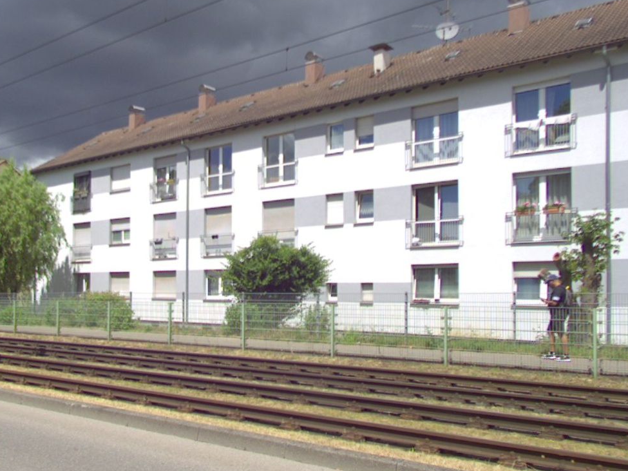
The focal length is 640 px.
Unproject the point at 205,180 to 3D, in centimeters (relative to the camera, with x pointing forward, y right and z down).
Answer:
(2947, -505, -247)

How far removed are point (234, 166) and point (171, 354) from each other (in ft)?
48.7

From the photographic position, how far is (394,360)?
13.4 metres

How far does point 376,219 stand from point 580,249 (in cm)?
678

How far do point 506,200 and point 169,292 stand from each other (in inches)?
630

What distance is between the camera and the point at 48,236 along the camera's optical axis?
31.1 m

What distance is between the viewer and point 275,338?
17980mm

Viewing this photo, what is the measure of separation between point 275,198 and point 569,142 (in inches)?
434

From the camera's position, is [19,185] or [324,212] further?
[19,185]

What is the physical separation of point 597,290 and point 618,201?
4162mm

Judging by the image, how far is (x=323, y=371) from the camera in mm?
12507

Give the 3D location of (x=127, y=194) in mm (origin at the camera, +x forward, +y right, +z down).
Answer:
(32391, -9667, -2088)

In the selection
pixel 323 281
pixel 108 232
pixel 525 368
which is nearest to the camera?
pixel 525 368

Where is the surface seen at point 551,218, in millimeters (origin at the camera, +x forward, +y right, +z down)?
(21394, 7182, -461)

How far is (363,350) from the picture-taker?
15486 millimetres

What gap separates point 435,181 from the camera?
23237mm

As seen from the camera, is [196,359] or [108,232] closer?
[196,359]

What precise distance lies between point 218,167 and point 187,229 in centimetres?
366

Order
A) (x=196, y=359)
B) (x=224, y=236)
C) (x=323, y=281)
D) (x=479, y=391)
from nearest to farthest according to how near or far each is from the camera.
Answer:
(x=479, y=391) < (x=196, y=359) < (x=323, y=281) < (x=224, y=236)

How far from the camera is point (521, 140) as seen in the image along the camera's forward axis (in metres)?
22.2

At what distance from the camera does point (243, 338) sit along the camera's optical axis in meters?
18.6

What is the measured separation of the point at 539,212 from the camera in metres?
21.4

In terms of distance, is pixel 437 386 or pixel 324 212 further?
pixel 324 212
